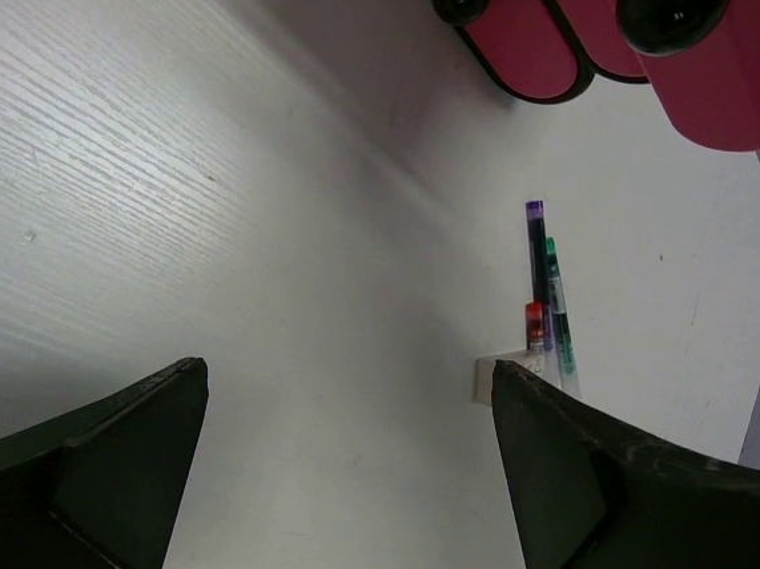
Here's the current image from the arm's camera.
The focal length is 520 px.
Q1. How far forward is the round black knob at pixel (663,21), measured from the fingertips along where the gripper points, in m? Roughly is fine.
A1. About 0.08 m along the axis.

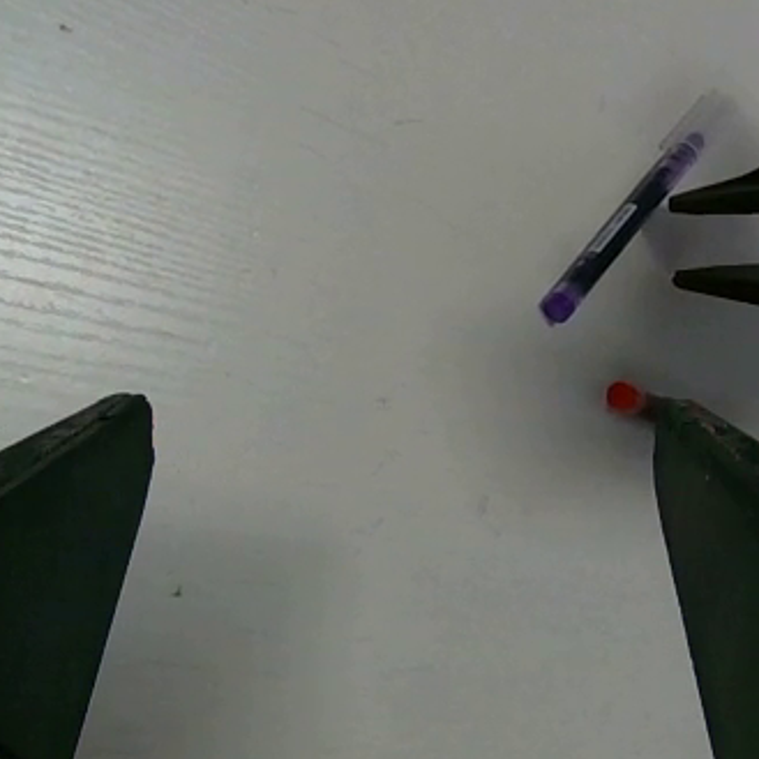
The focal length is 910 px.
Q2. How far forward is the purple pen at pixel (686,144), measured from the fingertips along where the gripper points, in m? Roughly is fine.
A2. About 0.20 m along the axis.

